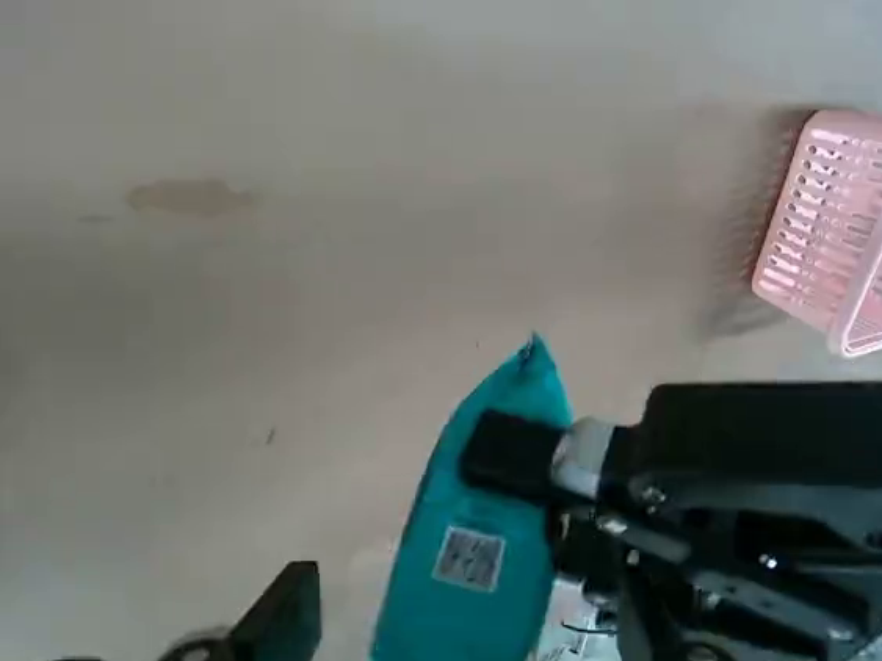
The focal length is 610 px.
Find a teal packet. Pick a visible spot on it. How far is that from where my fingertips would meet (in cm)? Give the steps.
Where the fingertips would meet: at (471, 580), depth ~ 15.6 cm
Teal packet: at (472, 578), depth ~ 16.5 cm
Forward = object depth - fingertip depth = 16.5 - 15.6 = 0.9 cm
Right of the fingertips ~ 0.0 cm
Down from the fingertips ~ 0.2 cm
Total distance = sqrt(forward**2 + right**2 + down**2) = sqrt(0.9**2 + 0.0**2 + 0.2**2) = 0.9 cm
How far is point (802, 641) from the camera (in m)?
0.167
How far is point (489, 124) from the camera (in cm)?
48.1
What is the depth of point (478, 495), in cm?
17.6
